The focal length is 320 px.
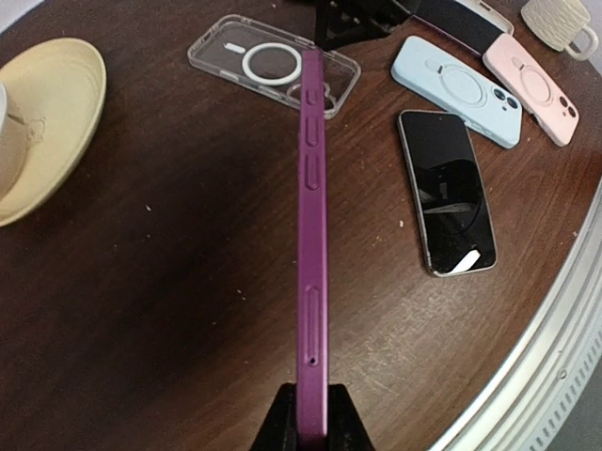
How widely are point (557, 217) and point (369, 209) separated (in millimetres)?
225

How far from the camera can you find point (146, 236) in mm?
212

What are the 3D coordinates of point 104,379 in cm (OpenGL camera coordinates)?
(-15.0, -10.6, -18.4)

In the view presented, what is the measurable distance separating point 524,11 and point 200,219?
1.884 feet

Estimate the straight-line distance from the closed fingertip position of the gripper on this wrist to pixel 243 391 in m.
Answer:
0.127

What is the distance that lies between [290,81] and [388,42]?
0.127 metres

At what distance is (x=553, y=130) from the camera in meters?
0.287

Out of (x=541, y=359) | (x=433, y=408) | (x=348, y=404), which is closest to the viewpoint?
(x=348, y=404)

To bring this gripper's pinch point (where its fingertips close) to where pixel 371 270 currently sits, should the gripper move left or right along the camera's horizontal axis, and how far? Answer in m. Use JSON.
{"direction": "right", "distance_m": 0.044}

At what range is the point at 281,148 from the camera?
0.241 m

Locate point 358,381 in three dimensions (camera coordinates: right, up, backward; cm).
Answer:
(3.6, -10.5, -21.0)

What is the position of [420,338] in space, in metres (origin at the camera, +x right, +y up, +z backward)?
(0.085, -0.079, -0.222)

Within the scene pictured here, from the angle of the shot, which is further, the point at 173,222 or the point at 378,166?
the point at 378,166

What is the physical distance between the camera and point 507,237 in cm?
25.4

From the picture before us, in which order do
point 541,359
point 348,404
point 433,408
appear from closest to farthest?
1. point 348,404
2. point 433,408
3. point 541,359

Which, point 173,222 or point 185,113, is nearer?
point 173,222

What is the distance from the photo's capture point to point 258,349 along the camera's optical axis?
206 millimetres

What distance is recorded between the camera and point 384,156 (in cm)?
25.2

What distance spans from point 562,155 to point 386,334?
316mm

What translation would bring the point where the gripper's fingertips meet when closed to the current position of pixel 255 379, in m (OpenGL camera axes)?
(-0.038, -0.046, -0.108)

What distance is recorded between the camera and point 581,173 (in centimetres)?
29.5

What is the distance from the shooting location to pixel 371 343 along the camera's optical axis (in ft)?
0.712

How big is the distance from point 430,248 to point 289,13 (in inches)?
10.83

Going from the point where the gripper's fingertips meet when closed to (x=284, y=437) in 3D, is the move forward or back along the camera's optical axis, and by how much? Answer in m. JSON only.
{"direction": "back", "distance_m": 0.030}

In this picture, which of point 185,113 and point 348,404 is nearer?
point 348,404

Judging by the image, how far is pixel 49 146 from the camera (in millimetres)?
209

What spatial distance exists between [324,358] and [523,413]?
281mm
